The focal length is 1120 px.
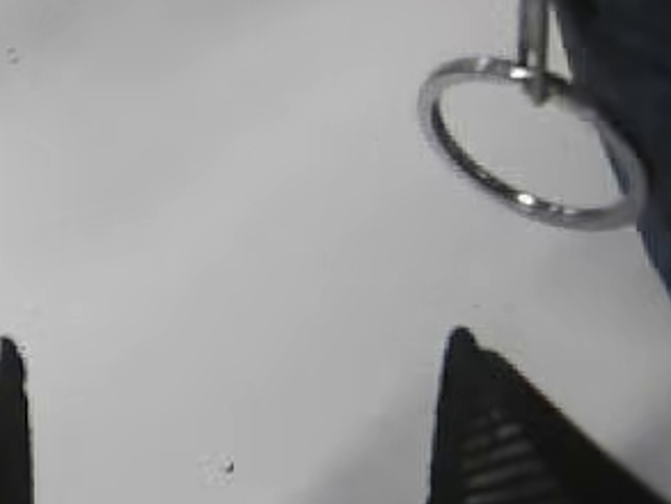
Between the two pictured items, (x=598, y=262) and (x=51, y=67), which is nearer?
(x=598, y=262)

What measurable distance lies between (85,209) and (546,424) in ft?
0.54

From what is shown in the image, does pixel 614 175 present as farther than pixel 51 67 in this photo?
No

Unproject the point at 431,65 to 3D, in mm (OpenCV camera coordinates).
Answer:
(20, -40, 240)

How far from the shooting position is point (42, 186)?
0.25 metres

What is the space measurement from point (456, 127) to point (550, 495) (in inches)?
5.74

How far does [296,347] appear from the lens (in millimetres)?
213

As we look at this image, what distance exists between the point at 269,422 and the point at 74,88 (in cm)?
10.7

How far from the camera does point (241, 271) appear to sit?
22.5 centimetres

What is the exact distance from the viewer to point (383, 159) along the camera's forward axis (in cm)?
23.1

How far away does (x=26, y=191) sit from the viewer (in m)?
0.25

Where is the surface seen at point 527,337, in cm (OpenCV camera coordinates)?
(3.3, 1.5, 20.1)

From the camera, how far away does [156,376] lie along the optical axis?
21.8 cm

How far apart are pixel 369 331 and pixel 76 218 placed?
0.08 m

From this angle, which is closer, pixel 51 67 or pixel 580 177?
pixel 580 177

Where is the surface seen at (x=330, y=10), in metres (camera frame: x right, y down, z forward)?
(-0.001, -0.056, 0.258)

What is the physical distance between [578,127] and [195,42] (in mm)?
94

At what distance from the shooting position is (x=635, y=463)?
18.6cm

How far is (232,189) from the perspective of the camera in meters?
0.24

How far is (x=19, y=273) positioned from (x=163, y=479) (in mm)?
63

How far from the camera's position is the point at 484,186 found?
21.7 cm
